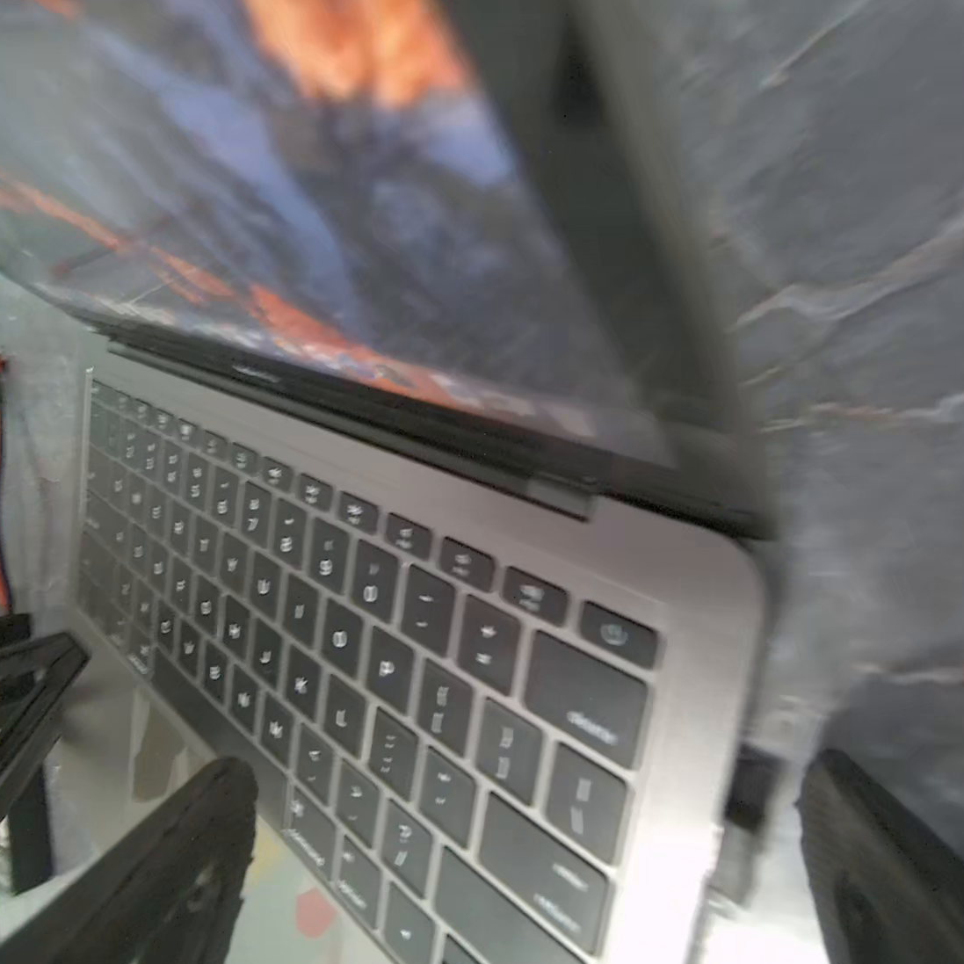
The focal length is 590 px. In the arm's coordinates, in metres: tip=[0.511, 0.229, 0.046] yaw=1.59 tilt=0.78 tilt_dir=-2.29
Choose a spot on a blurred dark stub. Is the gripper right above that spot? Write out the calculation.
Blurred dark stub: at (756, 786)
Where the gripper would land: (599, 754)
Offset right in the image ≈ 0.028 m
Offset up in the image ≈ 0.000 m
Image right, in the arm's axes = (cos(yaw), sin(yaw)) = (cos(1.59), sin(1.59)) = (-0.019, 1.000)
Image up, in the arm's axes = (-sin(yaw), cos(yaw)) = (-1.000, -0.019)
Move = offset right × image right + offset up × image up = 0.028 × (-0.019, 1.000) + 0.000 × (-1.000, -0.019) = (-0.001, 0.028) m
Goal = tip + move = (0.511, 0.229) + (-0.001, 0.028) = (0.510, 0.257) m
Length of the move = √((-0.001)² + 0.028²) = 0.028 m
Lined up (within 0.02 m)? 0.028 ≥ 0.02, so no
